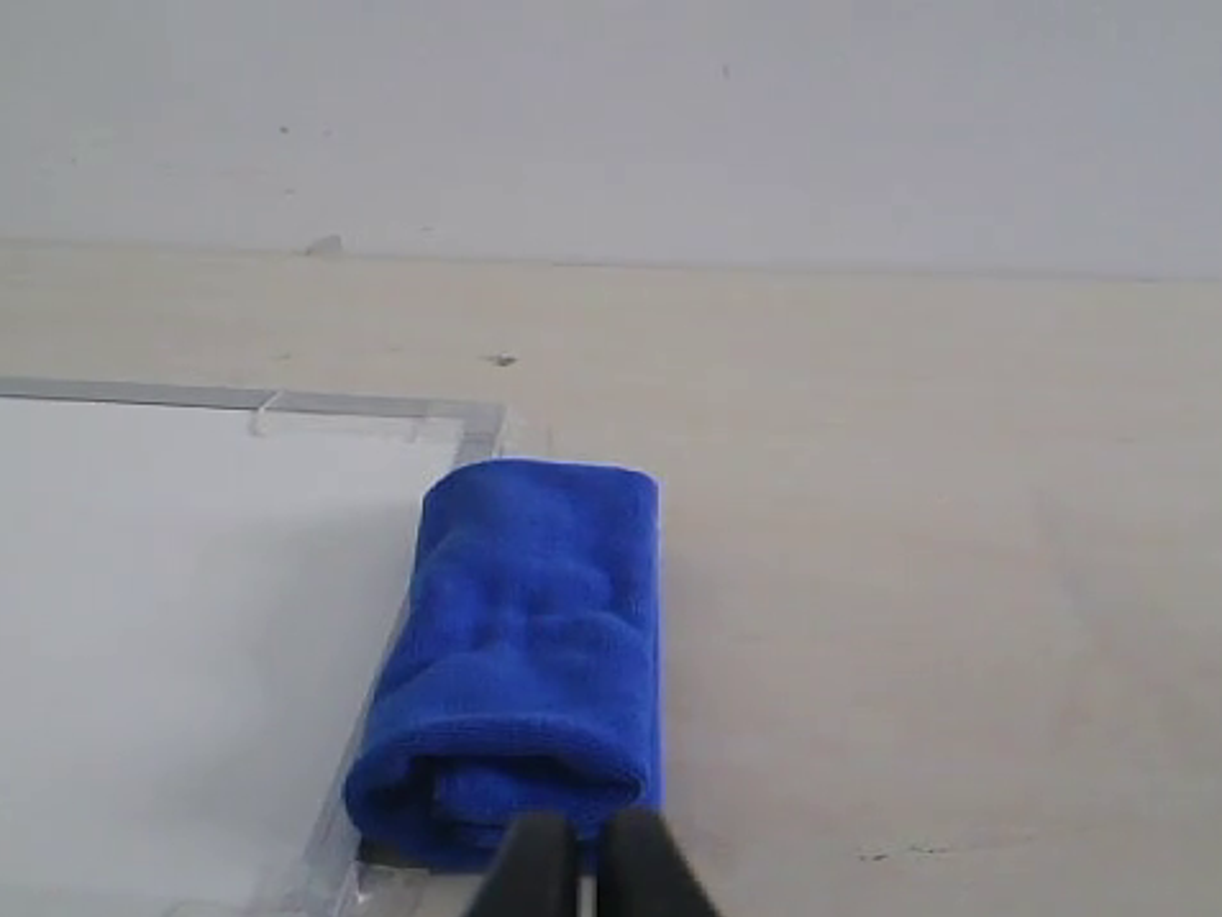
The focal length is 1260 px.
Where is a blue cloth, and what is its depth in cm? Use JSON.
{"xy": [529, 667], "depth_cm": 35.5}
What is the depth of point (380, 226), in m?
0.668
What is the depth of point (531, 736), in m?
0.321
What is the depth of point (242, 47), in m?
0.619
